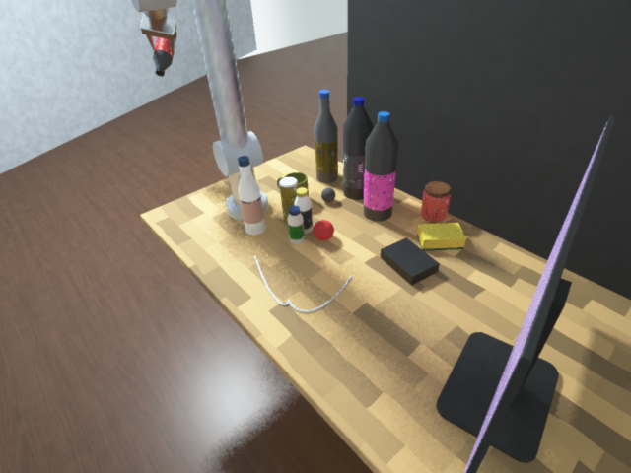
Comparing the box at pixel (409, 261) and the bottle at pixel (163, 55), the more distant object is the bottle.
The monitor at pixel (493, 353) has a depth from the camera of 793 mm.
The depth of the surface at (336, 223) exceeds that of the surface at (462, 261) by 156 mm.
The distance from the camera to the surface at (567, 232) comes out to 417 mm.
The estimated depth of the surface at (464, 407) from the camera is 709 mm.
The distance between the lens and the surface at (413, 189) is 1596 mm.
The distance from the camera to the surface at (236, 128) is 1056 mm.
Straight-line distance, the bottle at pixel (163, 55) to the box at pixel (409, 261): 1086 mm.
